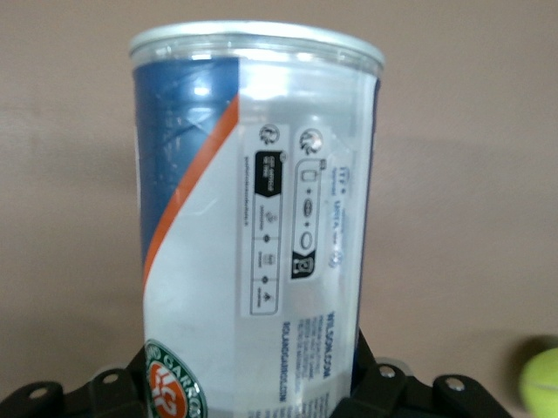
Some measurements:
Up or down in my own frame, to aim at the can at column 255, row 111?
up
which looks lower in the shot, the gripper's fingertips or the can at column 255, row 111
the gripper's fingertips
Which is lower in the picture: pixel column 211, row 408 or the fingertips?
pixel column 211, row 408
